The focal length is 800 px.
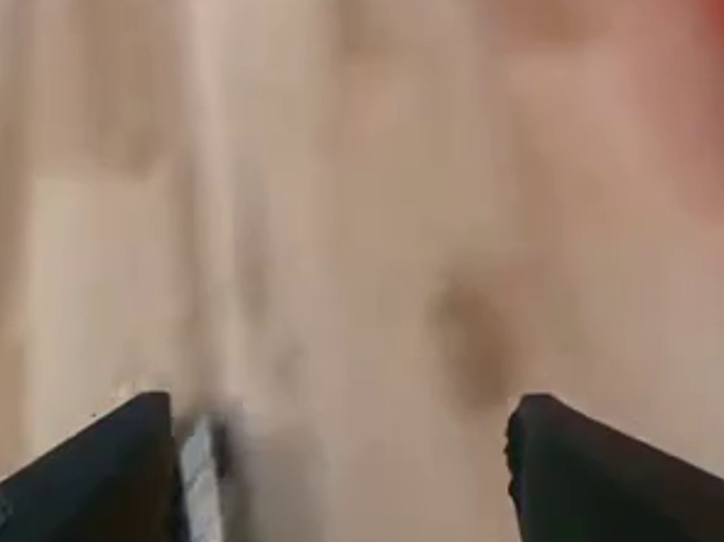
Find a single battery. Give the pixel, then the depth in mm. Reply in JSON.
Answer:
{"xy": [204, 540], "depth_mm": 171}

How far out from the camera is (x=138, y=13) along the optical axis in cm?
24.4

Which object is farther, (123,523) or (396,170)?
(396,170)

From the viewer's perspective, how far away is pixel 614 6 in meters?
0.295

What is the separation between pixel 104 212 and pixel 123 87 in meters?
0.044

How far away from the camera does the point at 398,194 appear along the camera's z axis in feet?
0.763

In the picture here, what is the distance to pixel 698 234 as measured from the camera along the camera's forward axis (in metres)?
0.251

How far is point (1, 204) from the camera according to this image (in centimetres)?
20.1

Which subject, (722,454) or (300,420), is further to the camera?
(722,454)

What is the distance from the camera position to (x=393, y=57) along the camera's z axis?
258 millimetres

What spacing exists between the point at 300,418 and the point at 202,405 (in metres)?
0.024

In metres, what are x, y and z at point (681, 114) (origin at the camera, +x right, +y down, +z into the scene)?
(0.104, -0.052, 0.275)

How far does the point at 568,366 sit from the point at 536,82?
10.0 cm

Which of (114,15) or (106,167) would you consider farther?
(114,15)

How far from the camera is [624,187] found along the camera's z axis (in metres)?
0.254

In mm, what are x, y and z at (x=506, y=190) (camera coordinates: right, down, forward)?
(42, -24, 243)

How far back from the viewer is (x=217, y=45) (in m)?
0.244

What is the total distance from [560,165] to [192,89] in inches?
4.49
